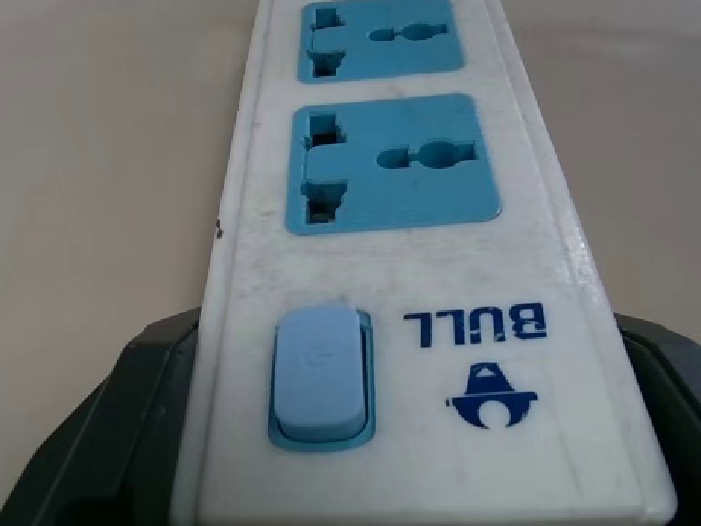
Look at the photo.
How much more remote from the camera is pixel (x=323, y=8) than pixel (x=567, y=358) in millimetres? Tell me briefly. With pixel (x=567, y=358) set to zero depth, pixel (x=323, y=8) sits at 64 millimeters.
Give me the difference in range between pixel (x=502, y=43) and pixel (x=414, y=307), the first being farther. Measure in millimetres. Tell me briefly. The front-to-back separation from pixel (x=414, y=307) back to pixel (x=502, y=43) is 42 millimeters.
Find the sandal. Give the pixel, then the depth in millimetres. I can't tell, because I don't see any sandal.
